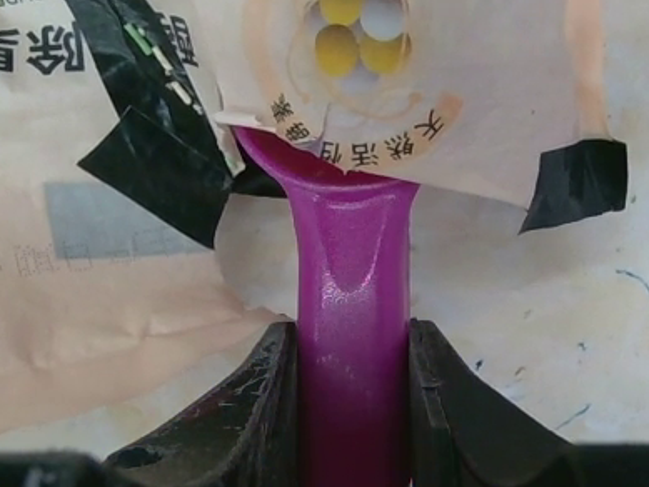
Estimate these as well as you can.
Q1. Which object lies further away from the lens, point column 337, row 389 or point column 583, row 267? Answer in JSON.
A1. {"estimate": "point column 583, row 267"}

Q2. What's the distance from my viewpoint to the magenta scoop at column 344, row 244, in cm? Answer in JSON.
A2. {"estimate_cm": 12.7}

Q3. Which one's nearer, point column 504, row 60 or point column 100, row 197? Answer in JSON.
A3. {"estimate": "point column 504, row 60"}

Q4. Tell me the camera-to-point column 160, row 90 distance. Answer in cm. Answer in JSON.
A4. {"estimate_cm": 14.3}

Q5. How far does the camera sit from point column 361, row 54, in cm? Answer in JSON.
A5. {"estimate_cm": 12.1}

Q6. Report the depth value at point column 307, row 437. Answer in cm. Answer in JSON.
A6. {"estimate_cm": 12.5}

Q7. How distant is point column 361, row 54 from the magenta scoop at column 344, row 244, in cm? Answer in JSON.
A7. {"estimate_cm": 3.6}

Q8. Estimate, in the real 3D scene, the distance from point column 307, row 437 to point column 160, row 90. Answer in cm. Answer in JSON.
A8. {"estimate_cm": 7.9}

